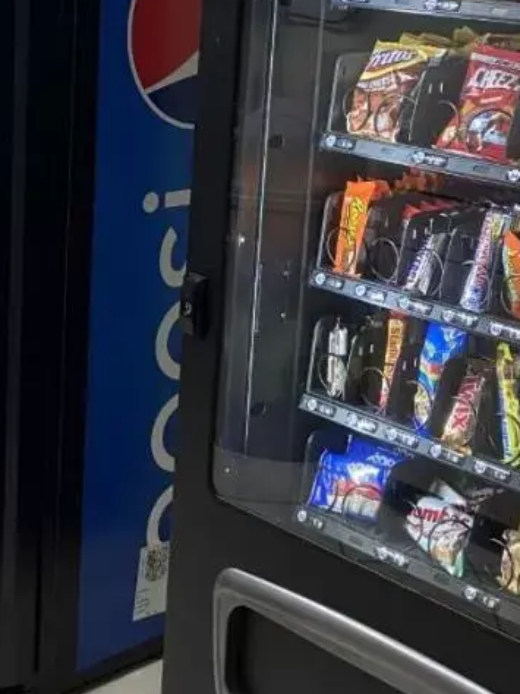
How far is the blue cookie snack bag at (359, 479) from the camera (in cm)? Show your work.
Edge pixels: (367, 440), (338, 515)
Physical size: about 11.9 cm
Size in pixels = sqrt((367 - 338)^2 + (515 - 440)^2) = 80 px
Focal length: about 1390 px
Distance from the camera = focal length * physical size / size in pixels = 1390 * 11.9 / 80 = 206.8 cm
